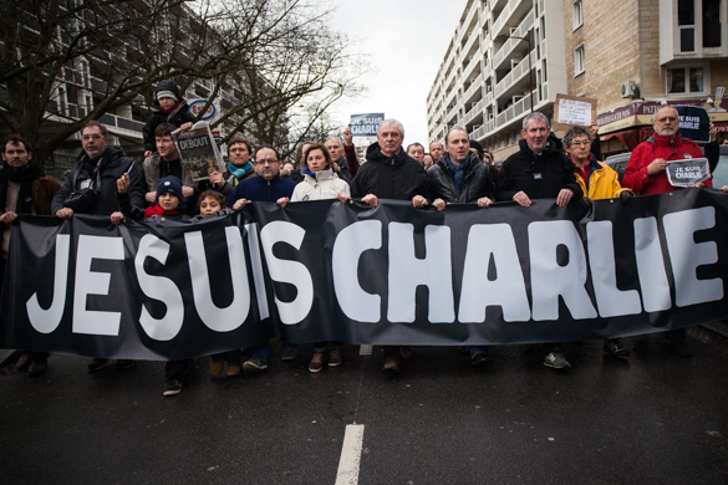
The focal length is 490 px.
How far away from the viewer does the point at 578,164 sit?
4.61 meters

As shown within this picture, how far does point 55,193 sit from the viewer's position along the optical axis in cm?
542

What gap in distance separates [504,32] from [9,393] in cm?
4544

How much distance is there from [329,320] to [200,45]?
37.8 ft

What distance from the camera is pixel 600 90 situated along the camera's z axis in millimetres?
25439

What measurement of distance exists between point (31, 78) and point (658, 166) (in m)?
13.2

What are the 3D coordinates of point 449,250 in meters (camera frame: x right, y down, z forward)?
(0.76, 0.07, 4.30)

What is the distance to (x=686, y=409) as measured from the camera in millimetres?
3240

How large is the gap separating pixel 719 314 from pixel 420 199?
285 centimetres

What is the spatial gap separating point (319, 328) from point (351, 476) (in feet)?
5.78

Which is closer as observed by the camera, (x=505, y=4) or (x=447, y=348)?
(x=447, y=348)

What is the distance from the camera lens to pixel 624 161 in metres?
6.86

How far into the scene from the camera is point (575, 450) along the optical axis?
284cm

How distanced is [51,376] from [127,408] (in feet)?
4.93

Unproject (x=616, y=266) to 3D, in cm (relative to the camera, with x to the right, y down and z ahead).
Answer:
(220, 21, 416)

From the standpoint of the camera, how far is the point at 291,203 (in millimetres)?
4527

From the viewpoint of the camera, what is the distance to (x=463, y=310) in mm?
4176

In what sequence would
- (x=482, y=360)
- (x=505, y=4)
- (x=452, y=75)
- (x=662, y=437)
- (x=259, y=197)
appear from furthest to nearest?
(x=452, y=75)
(x=505, y=4)
(x=259, y=197)
(x=482, y=360)
(x=662, y=437)

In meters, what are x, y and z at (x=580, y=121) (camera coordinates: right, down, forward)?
(4.12, -2.30, 9.13)

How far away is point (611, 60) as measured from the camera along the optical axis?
79.7 feet

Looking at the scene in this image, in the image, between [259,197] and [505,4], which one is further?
[505,4]

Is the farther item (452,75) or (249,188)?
(452,75)

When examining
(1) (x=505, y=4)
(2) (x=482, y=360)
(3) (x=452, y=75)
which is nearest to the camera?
(2) (x=482, y=360)
